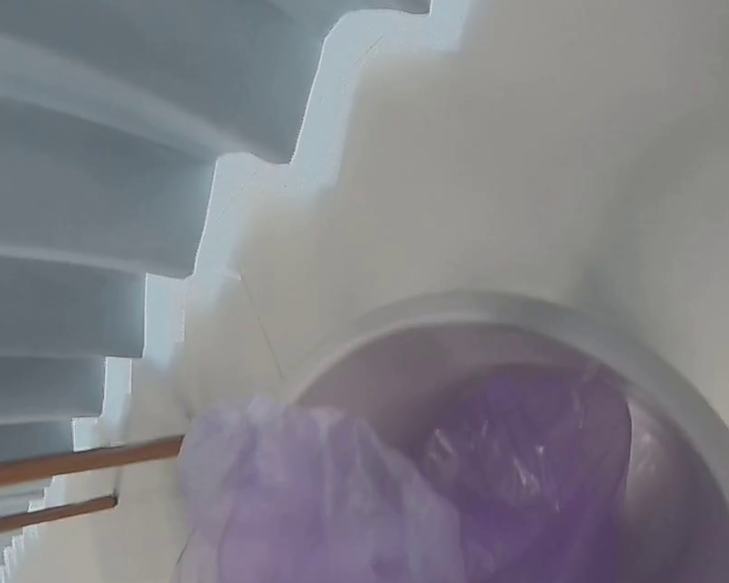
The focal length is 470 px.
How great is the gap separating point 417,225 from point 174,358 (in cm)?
41.6

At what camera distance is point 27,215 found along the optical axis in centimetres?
42.4

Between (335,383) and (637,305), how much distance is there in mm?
251

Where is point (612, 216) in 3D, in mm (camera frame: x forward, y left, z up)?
(353, -188, 66)

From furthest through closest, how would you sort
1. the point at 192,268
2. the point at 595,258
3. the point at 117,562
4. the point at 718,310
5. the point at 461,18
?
the point at 117,562, the point at 192,268, the point at 461,18, the point at 595,258, the point at 718,310

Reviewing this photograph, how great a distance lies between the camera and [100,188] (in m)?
0.48

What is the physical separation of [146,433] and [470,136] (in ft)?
2.06

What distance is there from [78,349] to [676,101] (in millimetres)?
707

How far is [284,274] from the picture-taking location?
547mm

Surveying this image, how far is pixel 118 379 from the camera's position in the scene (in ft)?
2.50

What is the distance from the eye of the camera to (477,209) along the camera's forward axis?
0.42 meters

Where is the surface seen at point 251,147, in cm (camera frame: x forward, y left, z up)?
(49.8, 11.3, 15.2)

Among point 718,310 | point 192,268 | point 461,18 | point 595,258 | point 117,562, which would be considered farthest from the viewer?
point 117,562

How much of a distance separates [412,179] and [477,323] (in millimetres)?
330

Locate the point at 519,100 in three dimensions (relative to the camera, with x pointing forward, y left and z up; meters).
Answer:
(0.413, -0.132, 0.171)

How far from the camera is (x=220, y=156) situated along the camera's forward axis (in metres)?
0.65

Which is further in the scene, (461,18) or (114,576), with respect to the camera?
(114,576)

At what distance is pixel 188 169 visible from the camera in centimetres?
57.3

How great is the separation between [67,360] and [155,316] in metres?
0.19

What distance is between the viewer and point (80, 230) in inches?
18.67

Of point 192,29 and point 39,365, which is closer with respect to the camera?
point 192,29

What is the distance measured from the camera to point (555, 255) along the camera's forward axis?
37.5 centimetres

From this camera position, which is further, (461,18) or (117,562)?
(117,562)
